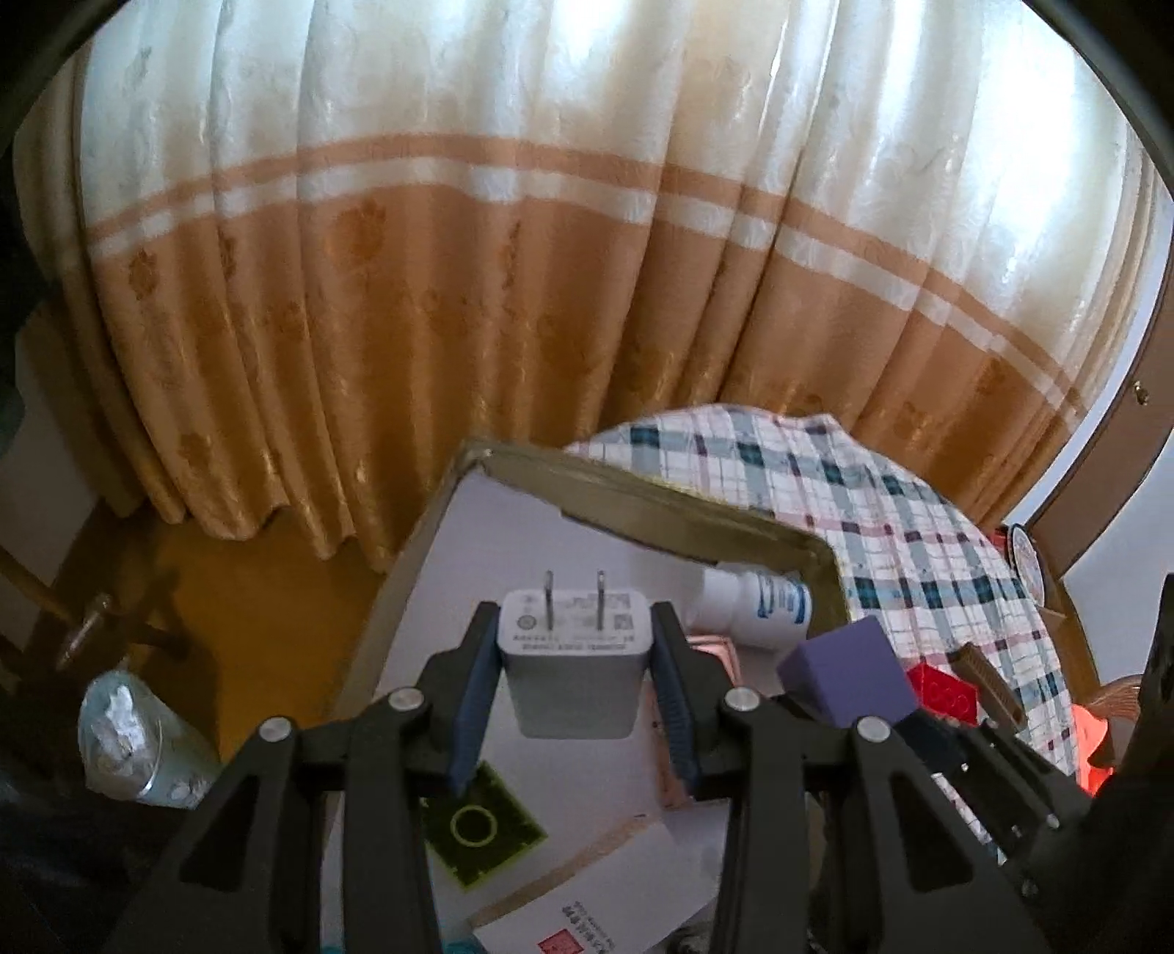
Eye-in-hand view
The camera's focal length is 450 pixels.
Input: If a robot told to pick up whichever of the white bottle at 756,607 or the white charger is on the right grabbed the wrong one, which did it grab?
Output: The white charger.
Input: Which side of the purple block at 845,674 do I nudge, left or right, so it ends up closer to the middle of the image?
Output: Right.
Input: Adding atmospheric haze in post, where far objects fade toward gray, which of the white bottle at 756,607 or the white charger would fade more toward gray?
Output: The white bottle.
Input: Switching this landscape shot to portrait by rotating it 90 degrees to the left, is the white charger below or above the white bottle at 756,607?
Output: Below.
